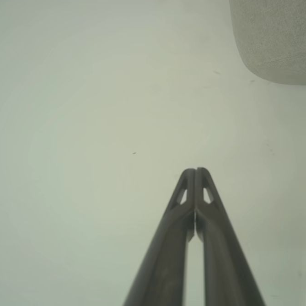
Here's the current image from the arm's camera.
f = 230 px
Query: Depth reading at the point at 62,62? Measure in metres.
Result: 0.562 m
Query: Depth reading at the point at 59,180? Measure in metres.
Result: 0.645 m
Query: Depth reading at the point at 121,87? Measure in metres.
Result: 0.563 m
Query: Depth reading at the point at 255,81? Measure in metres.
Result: 0.525 m
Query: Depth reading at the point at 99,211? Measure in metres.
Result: 0.660 m
